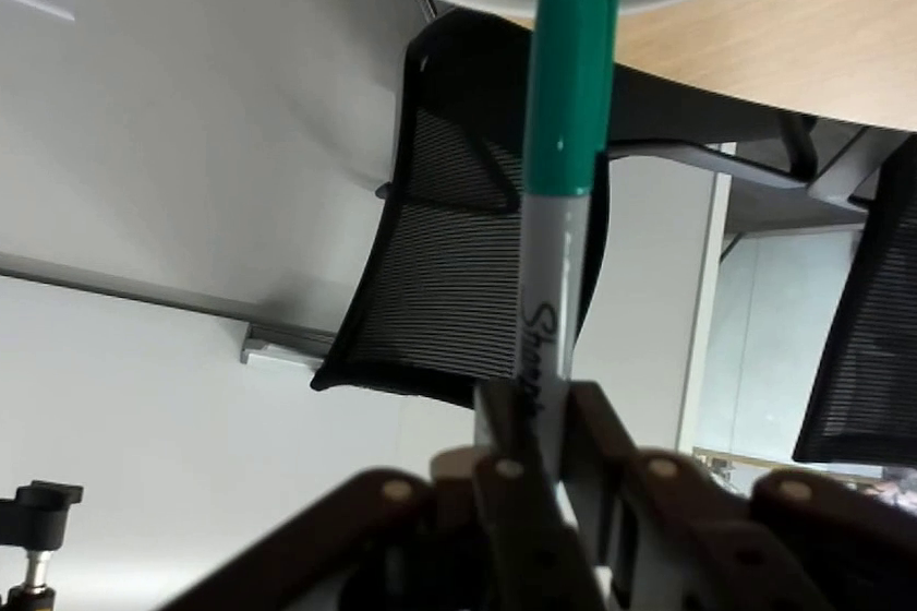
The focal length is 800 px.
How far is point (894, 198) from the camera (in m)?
0.944
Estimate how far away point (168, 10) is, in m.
1.106
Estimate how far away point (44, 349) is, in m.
1.063
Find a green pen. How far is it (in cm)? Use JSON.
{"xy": [576, 11], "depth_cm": 13.9}
